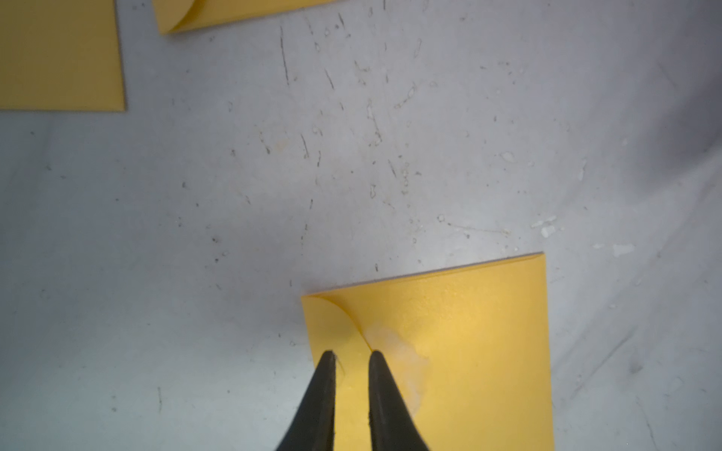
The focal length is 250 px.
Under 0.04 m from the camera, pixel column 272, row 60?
no
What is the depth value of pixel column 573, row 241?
approximately 0.11 m
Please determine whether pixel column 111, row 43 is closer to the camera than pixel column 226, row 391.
yes
